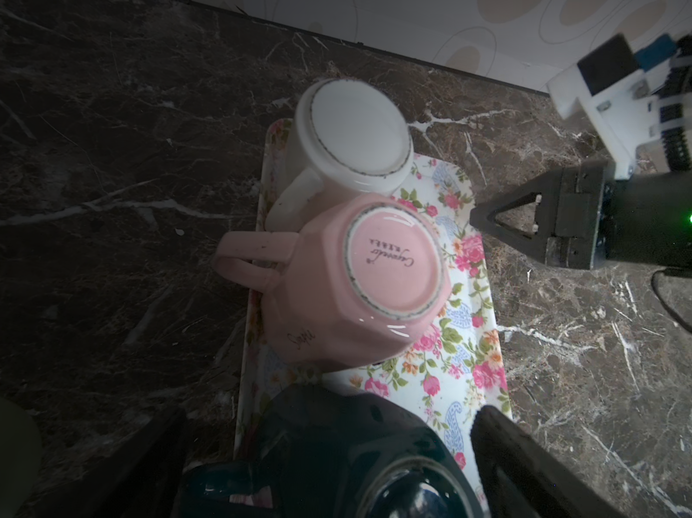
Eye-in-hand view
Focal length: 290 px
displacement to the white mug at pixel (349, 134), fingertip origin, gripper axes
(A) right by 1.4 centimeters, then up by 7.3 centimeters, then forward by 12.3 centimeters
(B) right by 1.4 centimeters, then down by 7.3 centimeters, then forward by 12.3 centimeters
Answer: (A) right by 1.4 centimeters, then up by 7.3 centimeters, then forward by 12.3 centimeters
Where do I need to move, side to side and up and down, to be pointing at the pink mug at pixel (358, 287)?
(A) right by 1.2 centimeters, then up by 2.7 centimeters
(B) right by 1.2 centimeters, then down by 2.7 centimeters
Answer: (A) right by 1.2 centimeters, then up by 2.7 centimeters
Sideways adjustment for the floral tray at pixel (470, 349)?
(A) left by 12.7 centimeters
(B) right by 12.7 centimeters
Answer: (B) right by 12.7 centimeters
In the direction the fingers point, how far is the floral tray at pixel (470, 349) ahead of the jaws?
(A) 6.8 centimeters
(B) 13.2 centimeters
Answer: (B) 13.2 centimeters
